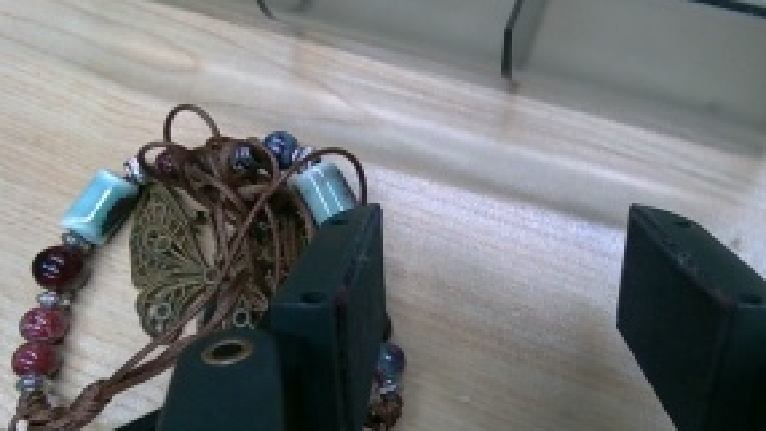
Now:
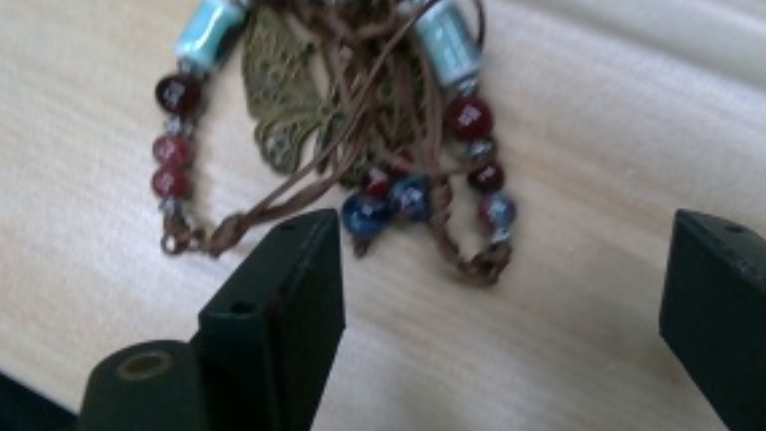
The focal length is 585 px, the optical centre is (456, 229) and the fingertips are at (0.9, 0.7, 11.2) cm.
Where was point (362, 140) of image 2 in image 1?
[244, 294]
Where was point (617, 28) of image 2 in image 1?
[490, 184]
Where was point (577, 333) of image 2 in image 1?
out of view
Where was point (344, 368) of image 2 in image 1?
out of view
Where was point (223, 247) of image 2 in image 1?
[80, 422]
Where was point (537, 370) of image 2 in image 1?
out of view
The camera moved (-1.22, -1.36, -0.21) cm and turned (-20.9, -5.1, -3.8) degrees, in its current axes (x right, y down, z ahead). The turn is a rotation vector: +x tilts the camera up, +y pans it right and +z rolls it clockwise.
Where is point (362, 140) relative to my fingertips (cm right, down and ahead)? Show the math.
Match in image 1: (244, 294)
Lens distortion: small
With the camera's turn undone = (244, 294) rotated by (20.9, 5.1, 3.8) degrees = (300, 65)
Disparity in y = 65 - 140 = -75 px
Pixels from centre = 65 - 229 = -164 px
Depth = (focal length * move down - pixels from centre * move ahead) / disparity = (585 * (-1.36) - (-164) * (-0.21)) / (-75) = (-795.6 - 34.44) / (-75) = -830.04 / (-75) = 11.1 cm
Right of the camera = (x - centre x) * depth / focal length = (362 - 456) * 11.1 / 585 = -1.8 cm
Down from the camera = (y - centre y) * depth / focal length = (140 - 229) * 11.1 / 585 = -1.7 cm
Offset = (right, down, depth) - fingertips = (-1.8, -1.7, 11.1) - (0.9, 0.7, 11.2) = (-2.7, -2.4, -0.1) cm
Between the fingers? no
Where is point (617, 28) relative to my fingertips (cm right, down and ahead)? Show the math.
Match in image 1: (490, 184)
Lens distortion: small
With the camera's turn undone = (490, 184) rotated by (20.9, 5.1, 3.8) degrees = (560, -45)
Disparity in y = -45 - 28 = -73 px
Pixels from centre = -45 - 229 = -274 px
Depth = (focal length * move down - pixels from centre * move ahead) / disparity = (585 * (-1.36) - (-274) * (-0.21)) / (-73) = (-795.6 - 57.54) / (-73) = -853.14 / (-73) = 11.7 cm
Right of the camera = (x - centre x) * depth / focal length = (617 - 456) * 11.7 / 585 = 3.2 cm
Down from the camera = (y - centre y) * depth / focal length = (28 - 229) * 11.7 / 585 = -4.0 cm
Offset = (right, down, depth) - fingertips = (3.2, -4.0, 11.7) - (0.9, 0.7, 11.2) = (2.3, -4.7, 0.5) cm
Between the fingers? no
